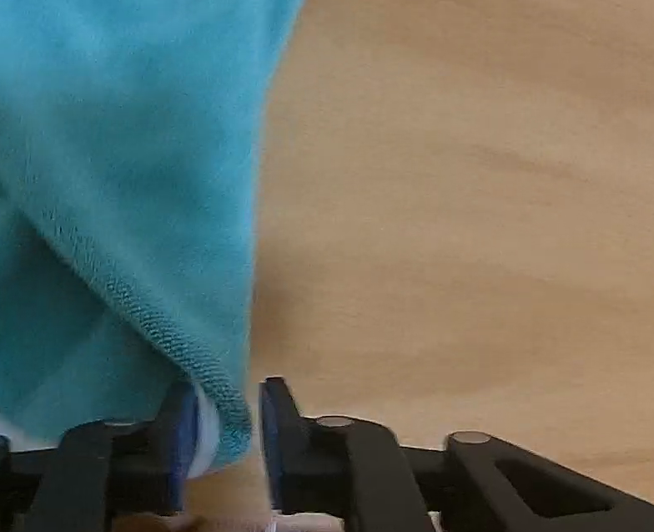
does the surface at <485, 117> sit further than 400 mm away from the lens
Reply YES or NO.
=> NO
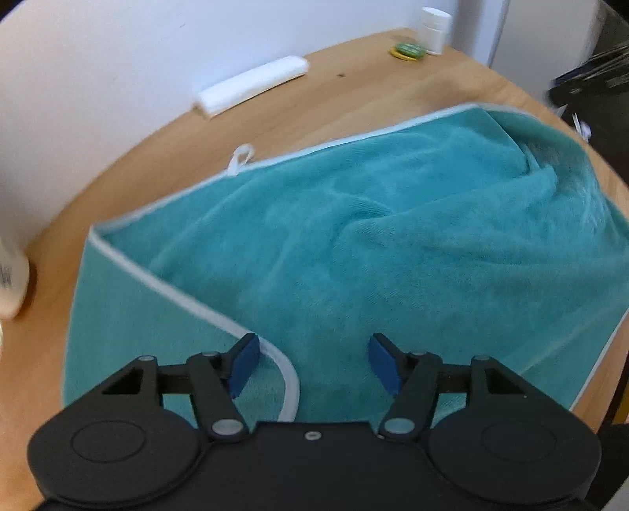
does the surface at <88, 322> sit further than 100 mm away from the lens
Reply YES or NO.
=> YES
